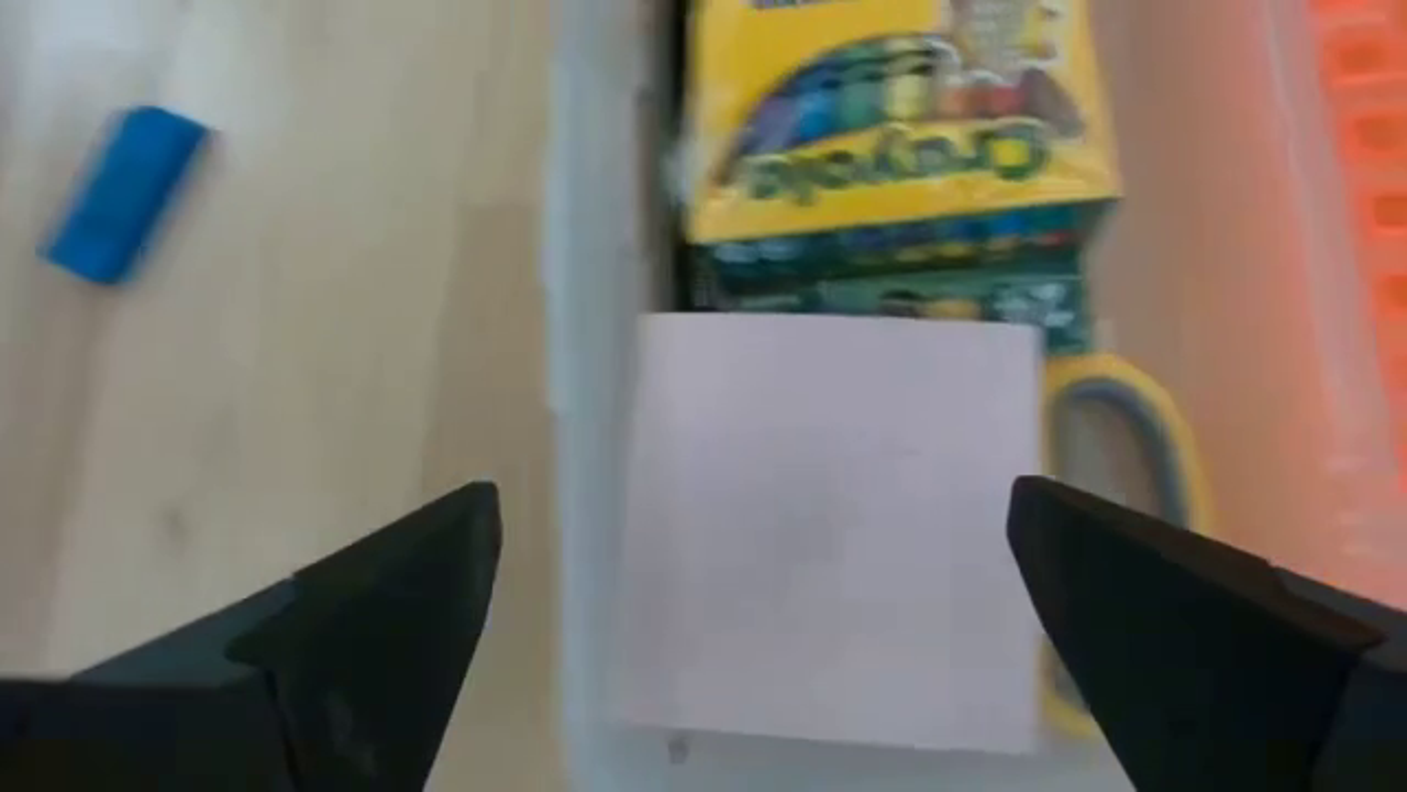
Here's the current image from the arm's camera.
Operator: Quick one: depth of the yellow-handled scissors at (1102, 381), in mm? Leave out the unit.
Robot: 137
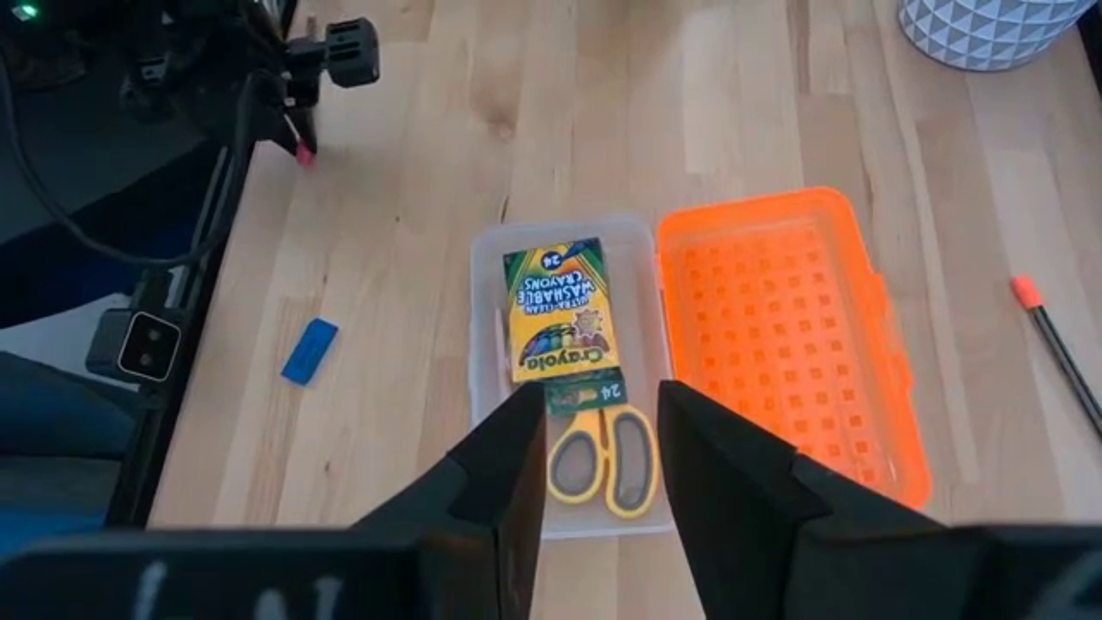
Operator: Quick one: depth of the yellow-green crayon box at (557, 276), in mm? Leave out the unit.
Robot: 388
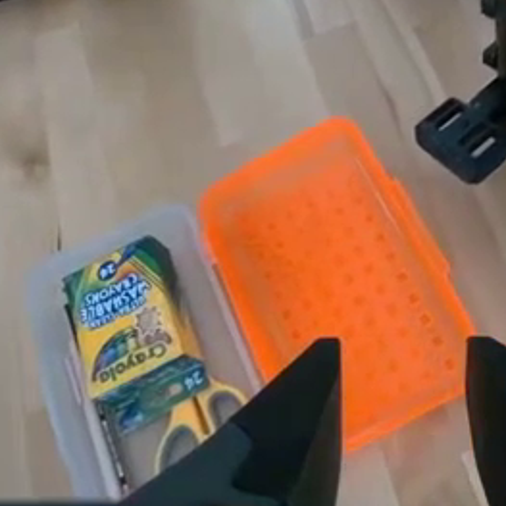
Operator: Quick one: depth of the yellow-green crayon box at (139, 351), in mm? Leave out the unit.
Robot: 408
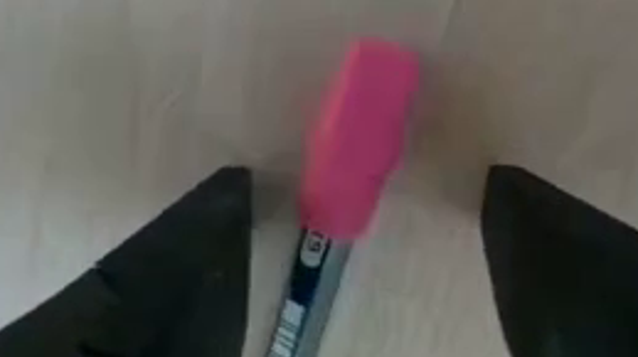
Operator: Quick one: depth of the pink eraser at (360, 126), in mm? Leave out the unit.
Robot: 103
